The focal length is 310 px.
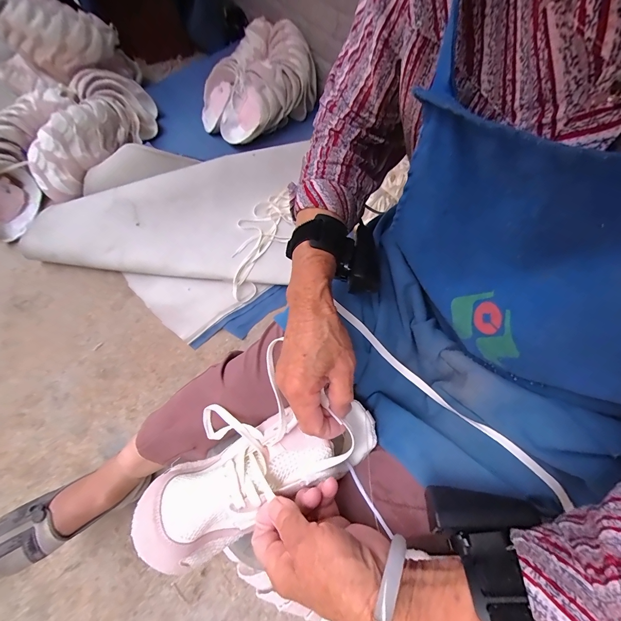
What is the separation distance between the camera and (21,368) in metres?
0.714

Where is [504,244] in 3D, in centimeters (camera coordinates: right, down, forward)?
(12.9, -4.4, 20.5)

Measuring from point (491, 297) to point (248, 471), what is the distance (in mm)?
252

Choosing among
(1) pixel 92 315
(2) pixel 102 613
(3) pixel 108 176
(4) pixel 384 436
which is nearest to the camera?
(4) pixel 384 436

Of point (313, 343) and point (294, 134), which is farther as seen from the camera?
point (294, 134)

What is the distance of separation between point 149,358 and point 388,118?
68.6 centimetres

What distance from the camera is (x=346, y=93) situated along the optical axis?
0.282 m

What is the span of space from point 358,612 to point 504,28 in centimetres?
33.5

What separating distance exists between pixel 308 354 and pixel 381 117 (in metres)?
0.223

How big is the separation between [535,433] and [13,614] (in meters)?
0.857

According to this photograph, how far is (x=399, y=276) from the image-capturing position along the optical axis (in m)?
0.344

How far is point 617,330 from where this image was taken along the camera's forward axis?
168 mm

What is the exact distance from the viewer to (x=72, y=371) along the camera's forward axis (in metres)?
0.704

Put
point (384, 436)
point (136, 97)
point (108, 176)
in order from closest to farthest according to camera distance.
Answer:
point (384, 436) < point (108, 176) < point (136, 97)

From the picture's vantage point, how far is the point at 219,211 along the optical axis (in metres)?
0.842

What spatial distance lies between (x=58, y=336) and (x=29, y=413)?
177 mm

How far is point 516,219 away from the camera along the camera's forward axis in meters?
0.188

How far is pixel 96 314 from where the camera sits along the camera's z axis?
771 millimetres

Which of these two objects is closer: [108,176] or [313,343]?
[313,343]

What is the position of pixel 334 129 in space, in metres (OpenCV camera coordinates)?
(0.023, -0.174, 0.297)

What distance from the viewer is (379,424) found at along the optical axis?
0.342 m

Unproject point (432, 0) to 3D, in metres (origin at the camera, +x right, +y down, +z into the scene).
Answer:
(0.075, -0.189, 0.188)
